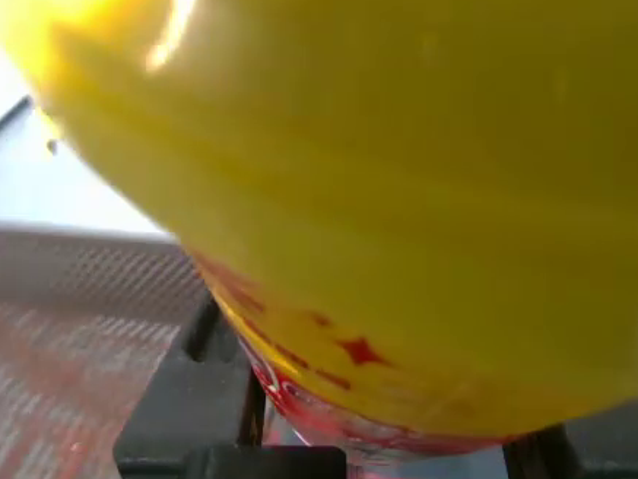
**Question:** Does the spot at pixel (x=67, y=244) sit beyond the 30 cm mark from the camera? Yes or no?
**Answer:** yes

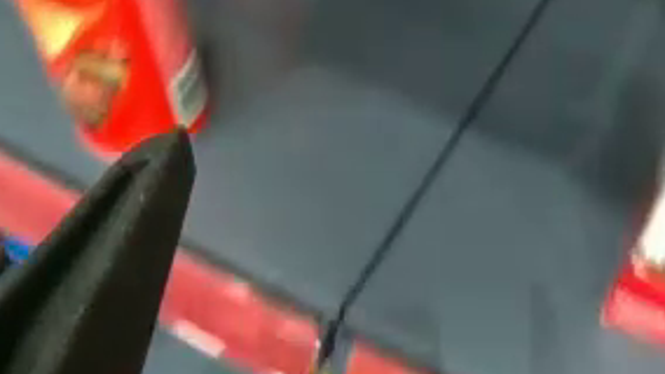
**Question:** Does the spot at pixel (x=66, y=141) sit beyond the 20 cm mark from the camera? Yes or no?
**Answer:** yes

